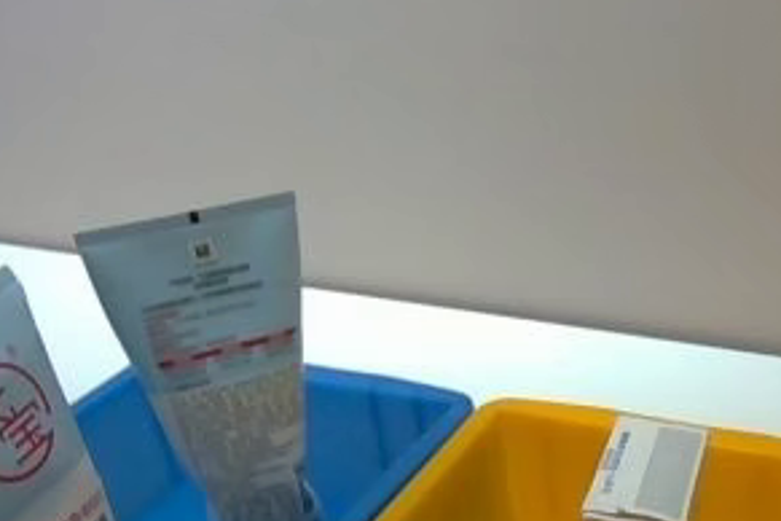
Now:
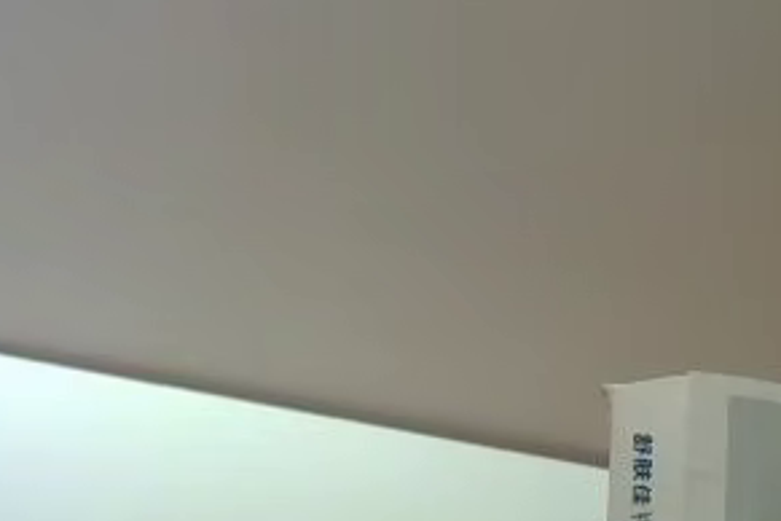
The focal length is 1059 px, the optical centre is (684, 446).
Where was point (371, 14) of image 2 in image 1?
out of view
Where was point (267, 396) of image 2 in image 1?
[556, 323]
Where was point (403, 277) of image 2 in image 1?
[674, 199]
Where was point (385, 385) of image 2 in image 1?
[654, 302]
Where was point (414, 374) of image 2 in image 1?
[679, 289]
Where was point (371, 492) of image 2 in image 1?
[646, 378]
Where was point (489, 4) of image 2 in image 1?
out of view
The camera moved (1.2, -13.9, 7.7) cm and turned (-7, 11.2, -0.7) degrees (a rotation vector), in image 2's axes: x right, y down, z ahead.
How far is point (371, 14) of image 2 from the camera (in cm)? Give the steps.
In image 1: out of view, so can't triangulate
Estimated depth ≈ 42.8 cm
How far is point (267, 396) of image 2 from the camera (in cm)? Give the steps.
In image 1: (556, 323)
Lens distortion: small
Without the rotation = (556, 323) rotated by (7, -11.2, 0.7) degrees = (335, 177)
Disparity in y = 177 − 396 = -219 px
Pixels from centre = 177 − 446 = -269 px
Depth = (focal length × move down − pixels from centre × move ahead) ÷ disparity = (1059 × (-13.9) − (-269) × 7.7) ÷ (-219) = (-14720.1 − (-2071.3)) ÷ (-219) = -12648.8 ÷ (-219) = 57.8 cm
